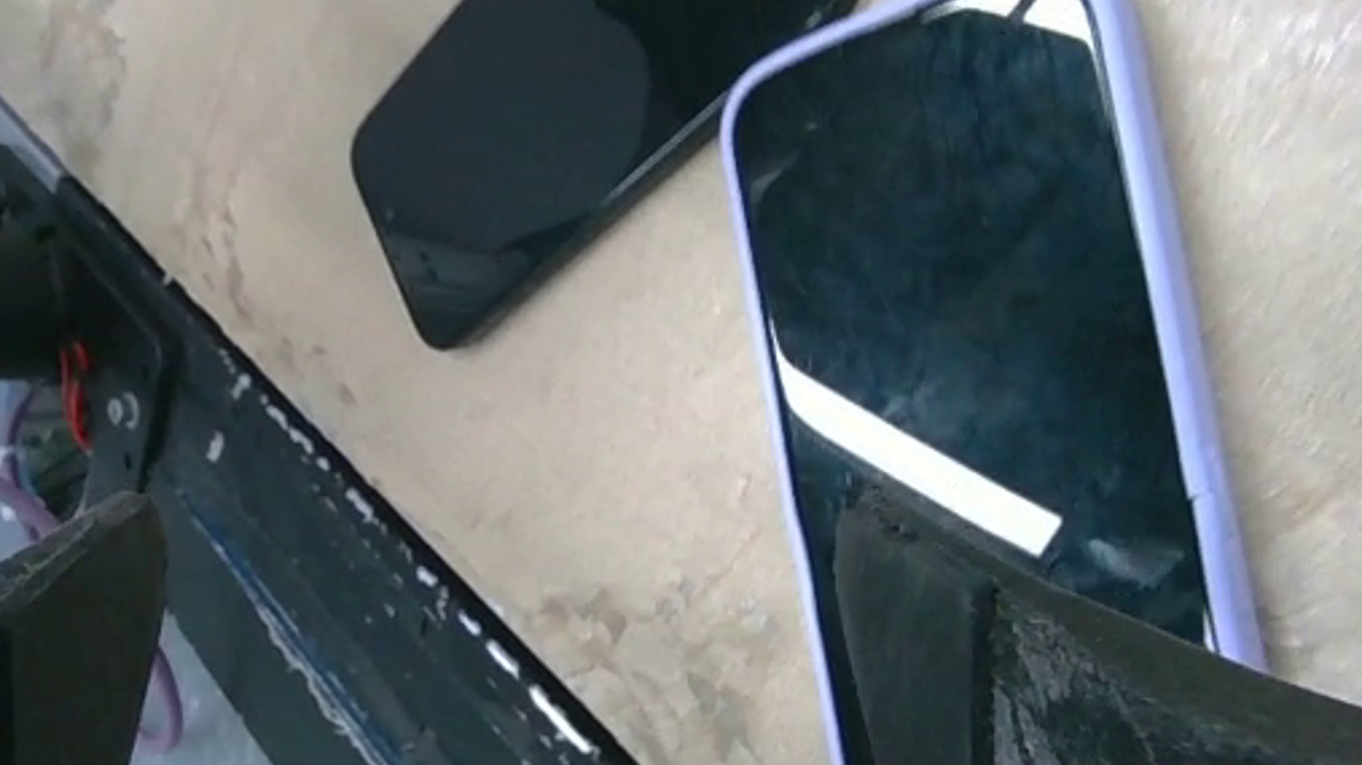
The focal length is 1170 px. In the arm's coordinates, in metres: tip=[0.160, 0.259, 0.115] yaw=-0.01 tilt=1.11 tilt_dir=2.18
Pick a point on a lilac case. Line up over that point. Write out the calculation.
Lilac case: pixel (1129, 49)
Spot straight below the gripper: (889, 456)
Gap right in the picture ≈ 0.038 m
Gap up in the picture ≈ 0.065 m
Picture right, in the arm's axes = (cos(yaw), sin(yaw)) = (cos(-0.01), sin(-0.01)) = (1.000, -0.010)
Picture up, in the arm's axes = (-sin(yaw), cos(yaw)) = (0.010, 1.000)
Move = gap right × picture right + gap up × picture up = 0.038 × (1.000, -0.010) + 0.065 × (0.010, 1.000) = (0.039, 0.065) m
Goal = tip + move = (0.160, 0.259) + (0.039, 0.065) = (0.199, 0.324) m
Length of the move = √(0.039² + 0.065²) = 0.076 m
Lined up before moving (within 0.02 m)? 0.076 ≥ 0.02, so no
